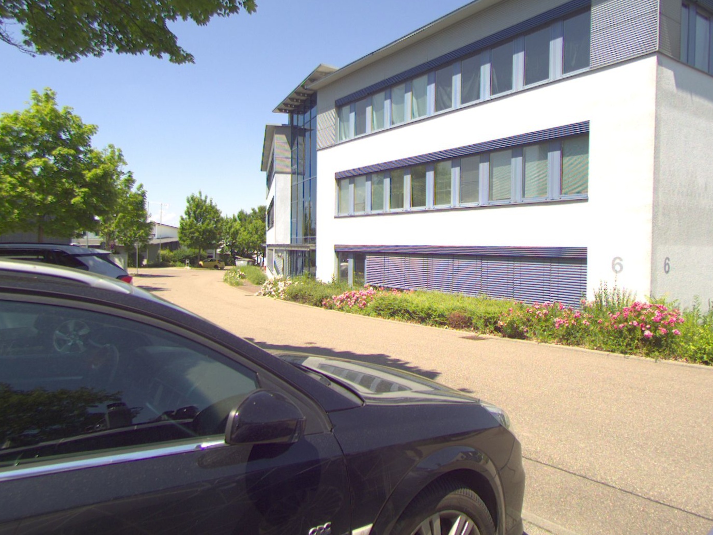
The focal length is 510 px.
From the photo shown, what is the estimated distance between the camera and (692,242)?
530 inches

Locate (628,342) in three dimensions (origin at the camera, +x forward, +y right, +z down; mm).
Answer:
(9366, 4805, 1283)

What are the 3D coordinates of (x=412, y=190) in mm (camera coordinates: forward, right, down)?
(21287, 2301, -3055)

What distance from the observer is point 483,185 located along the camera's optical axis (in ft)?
54.7

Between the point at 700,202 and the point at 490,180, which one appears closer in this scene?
the point at 700,202

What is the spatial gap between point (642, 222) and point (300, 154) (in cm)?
2335

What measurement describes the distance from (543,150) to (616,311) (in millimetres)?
6250

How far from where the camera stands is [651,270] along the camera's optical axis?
41.0 feet

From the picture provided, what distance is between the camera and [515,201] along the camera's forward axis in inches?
610

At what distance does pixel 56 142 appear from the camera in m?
21.7

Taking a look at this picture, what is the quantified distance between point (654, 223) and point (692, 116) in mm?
3167

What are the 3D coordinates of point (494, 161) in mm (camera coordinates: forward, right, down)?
(16726, 4435, -3324)

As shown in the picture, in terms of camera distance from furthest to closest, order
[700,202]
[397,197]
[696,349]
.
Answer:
1. [397,197]
2. [700,202]
3. [696,349]

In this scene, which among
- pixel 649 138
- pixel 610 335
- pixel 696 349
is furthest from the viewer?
pixel 649 138

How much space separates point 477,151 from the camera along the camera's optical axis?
16.9m

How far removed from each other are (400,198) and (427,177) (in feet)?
7.97

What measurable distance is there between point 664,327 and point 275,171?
26.5 metres

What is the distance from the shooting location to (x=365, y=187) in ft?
72.1

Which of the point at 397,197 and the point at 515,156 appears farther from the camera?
the point at 397,197

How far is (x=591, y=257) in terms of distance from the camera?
44.8 ft

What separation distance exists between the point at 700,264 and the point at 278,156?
2403 centimetres

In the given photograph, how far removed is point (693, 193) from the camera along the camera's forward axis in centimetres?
1342

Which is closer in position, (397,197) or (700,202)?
(700,202)
